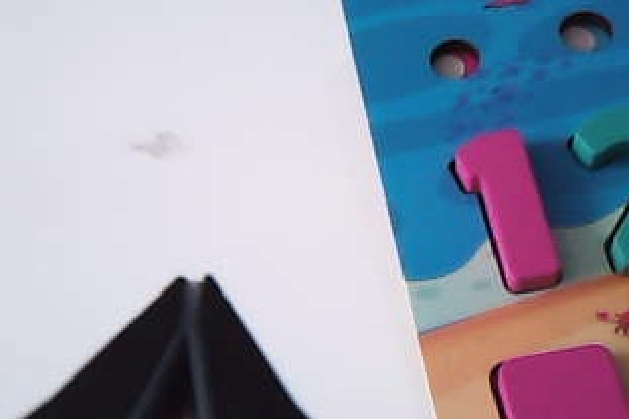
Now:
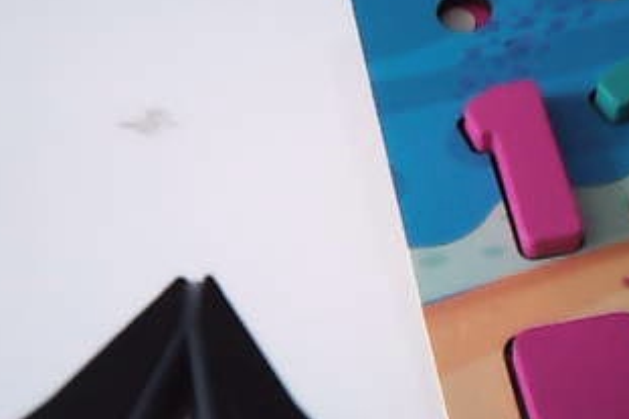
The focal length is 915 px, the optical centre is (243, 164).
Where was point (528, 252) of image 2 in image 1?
[512, 286]
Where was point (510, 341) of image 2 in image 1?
[496, 367]
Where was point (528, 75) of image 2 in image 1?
[513, 123]
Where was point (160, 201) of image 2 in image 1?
[169, 222]
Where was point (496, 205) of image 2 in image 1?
[483, 243]
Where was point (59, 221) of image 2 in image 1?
[74, 240]
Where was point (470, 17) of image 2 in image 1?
[460, 64]
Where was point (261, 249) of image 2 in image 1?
[266, 271]
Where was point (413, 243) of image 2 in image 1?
[409, 277]
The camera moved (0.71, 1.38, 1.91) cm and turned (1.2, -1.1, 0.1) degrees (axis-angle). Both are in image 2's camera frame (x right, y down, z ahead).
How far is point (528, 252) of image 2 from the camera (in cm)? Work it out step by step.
Same point in image 1: (512, 286)
Lens distortion: small
Corrected for the turn = (512, 286) rotated by (-1.2, 1.1, -0.1) degrees = (532, 306)
Disparity in y = 306 - 252 = 54 px
Pixels from centre = 306 - 164 = 142 px
Depth = (focal length * move down - pixels from centre * move ahead) / disparity = (915 * 1.38 - 142 * 1.91) / 54 = (1262.7 - 271.22) / 54 = 991.48 / 54 = 18.4 cm
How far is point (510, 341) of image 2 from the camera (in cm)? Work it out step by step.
Same point in image 1: (496, 367)
Lens distortion: small
Corrected for the turn = (496, 367) rotated by (-1.2, 1.1, -0.1) degrees = (517, 388)
Disparity in y = 388 - 341 = 47 px
Pixels from centre = 388 - 164 = 224 px
Depth = (focal length * move down - pixels from centre * move ahead) / disparity = (915 * 1.38 - 224 * 1.91) / 47 = (1262.7 - 427.84) / 47 = 834.86 / 47 = 17.8 cm
